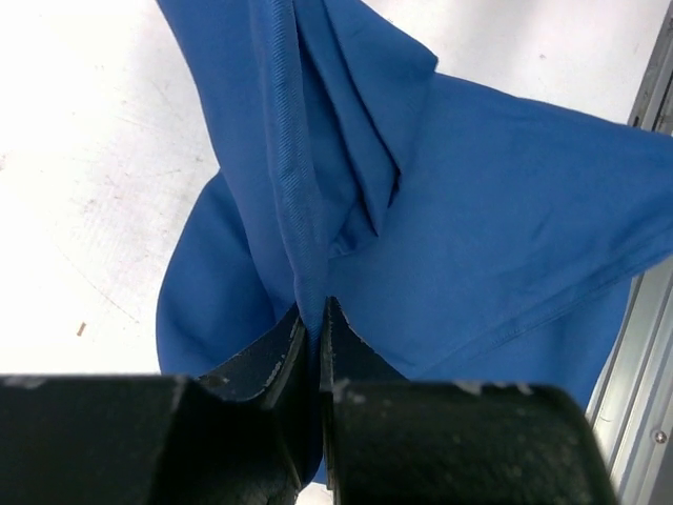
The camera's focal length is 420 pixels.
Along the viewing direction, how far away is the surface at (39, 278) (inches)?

It's about 11.4 in away.

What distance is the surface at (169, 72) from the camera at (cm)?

Roughly 30.4 cm from the viewpoint.

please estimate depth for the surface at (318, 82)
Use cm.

The depth is 21.0 cm.

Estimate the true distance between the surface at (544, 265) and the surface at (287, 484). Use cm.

approx 24.2 cm

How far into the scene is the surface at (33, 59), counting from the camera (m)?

It's roughly 0.295 m from the lens.

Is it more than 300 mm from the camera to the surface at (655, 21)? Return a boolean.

true

